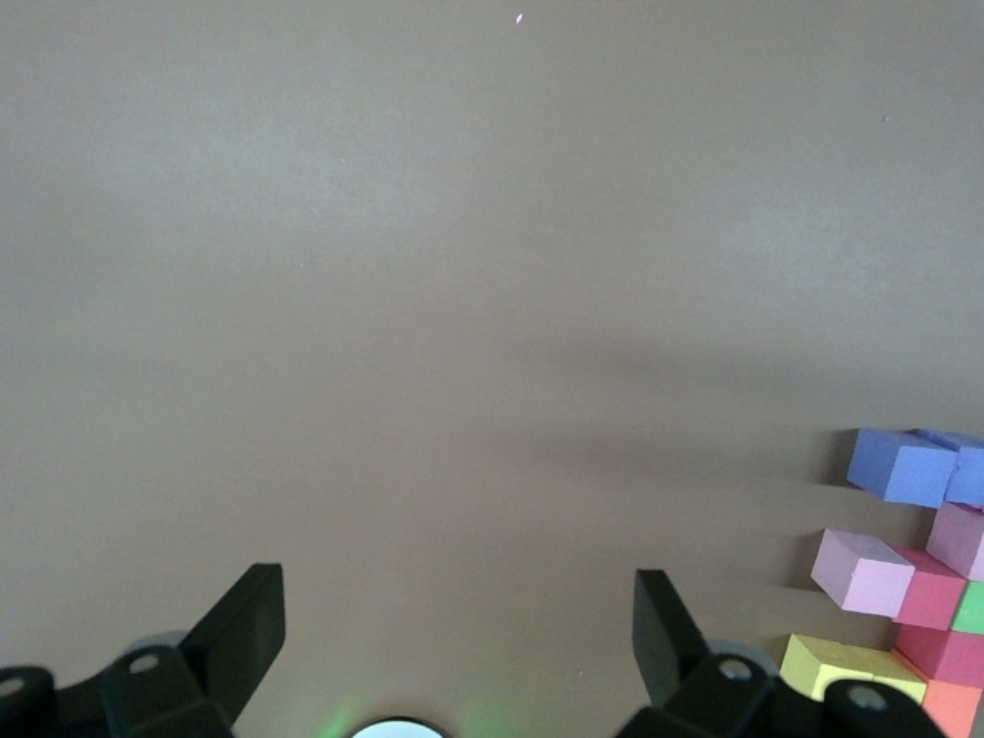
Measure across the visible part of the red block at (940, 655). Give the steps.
True size ≈ 5.1 cm
Edge pixels: (937, 678), (945, 630)
Size in the image = √((945 − 937)² + (678 − 630)²) = 49 px
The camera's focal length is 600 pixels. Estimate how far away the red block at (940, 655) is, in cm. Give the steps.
Depth = focal length × true size / size in the image = 600 × 5.1 / 49 = 62.4 cm
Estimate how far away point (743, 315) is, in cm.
60.0
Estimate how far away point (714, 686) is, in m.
0.103
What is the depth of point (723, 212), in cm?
57.9
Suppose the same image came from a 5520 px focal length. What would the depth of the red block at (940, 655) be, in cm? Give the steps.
Depth = focal length × true size / size in the image = 5520 × 5.1 / 49 = 574.5 cm
